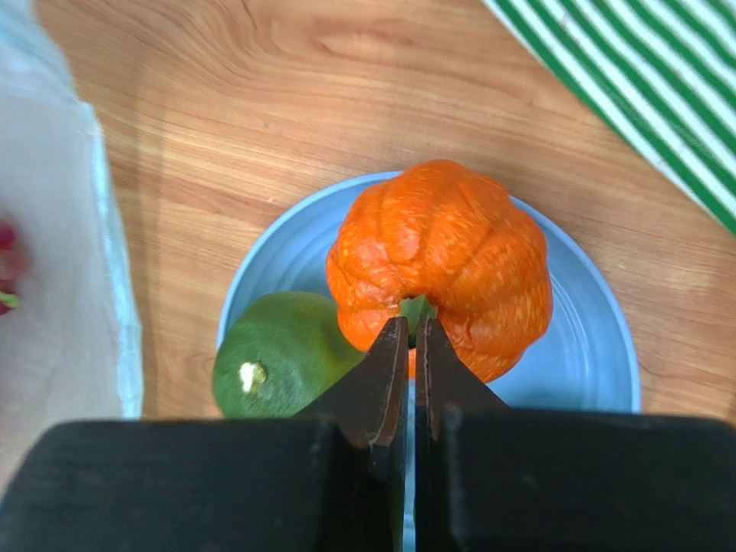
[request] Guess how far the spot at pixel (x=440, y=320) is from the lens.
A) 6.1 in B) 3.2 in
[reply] A
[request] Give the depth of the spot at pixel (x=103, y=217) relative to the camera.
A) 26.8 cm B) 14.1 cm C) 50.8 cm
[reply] A
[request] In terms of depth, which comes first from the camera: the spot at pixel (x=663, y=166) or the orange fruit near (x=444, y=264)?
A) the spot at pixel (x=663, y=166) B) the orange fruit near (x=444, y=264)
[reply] B
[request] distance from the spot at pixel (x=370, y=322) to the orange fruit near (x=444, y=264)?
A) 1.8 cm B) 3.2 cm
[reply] B
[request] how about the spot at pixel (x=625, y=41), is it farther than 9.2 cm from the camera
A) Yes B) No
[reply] A
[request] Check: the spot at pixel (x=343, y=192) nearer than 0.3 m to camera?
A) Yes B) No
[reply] A
